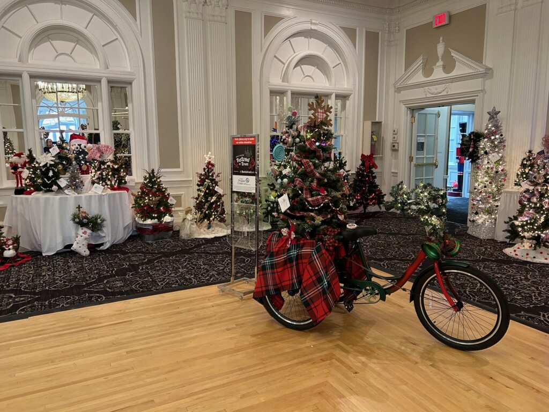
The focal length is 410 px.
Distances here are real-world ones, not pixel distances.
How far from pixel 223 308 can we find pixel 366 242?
3160 mm

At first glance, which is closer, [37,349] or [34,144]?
[37,349]

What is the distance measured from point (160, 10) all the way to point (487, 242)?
252 inches

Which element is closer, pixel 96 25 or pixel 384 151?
pixel 96 25

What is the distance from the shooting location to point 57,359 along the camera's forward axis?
2846 millimetres

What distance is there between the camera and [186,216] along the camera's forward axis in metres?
6.70

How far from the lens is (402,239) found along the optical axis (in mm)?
6473

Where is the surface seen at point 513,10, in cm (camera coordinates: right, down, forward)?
(377, -307, 651)

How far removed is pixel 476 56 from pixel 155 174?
5.90m

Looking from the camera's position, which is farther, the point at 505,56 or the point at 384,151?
the point at 384,151

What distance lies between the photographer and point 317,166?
10.9 feet

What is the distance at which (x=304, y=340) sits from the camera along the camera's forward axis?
313 centimetres

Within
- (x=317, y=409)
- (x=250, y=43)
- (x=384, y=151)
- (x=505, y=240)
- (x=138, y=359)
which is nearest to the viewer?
(x=317, y=409)

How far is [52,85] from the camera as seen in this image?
646 centimetres

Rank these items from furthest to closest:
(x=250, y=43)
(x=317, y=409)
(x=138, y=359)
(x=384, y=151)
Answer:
(x=384, y=151), (x=250, y=43), (x=138, y=359), (x=317, y=409)

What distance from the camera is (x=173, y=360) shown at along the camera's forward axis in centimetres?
284

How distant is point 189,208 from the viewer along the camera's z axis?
21.9 ft

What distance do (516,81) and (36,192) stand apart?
7351 millimetres

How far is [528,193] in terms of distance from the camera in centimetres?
535

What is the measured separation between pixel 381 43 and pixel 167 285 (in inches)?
282

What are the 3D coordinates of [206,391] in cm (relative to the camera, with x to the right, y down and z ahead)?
(-41, 111, 247)

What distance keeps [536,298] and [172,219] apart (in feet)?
16.4

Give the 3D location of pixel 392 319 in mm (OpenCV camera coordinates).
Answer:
(996, 960, 3494)
